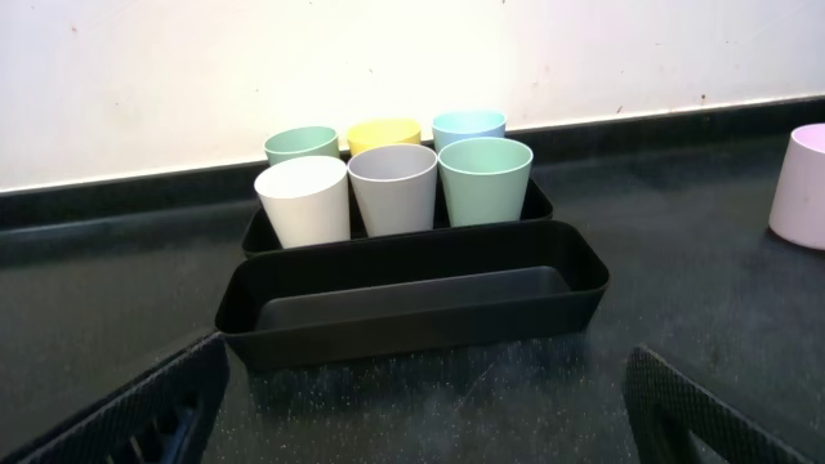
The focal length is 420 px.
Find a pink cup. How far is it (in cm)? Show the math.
Location: (803, 187)
Endpoints: (796, 128), (796, 244)
Size in the image = 244 - 128 = 116 px
Physical size ~ 9.6 cm
Depth = focal length * physical size / size in the image = 420 * 9.6 / 116 = 34.8 cm
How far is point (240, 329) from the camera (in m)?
0.301
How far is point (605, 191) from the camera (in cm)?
45.1
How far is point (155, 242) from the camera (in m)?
0.444
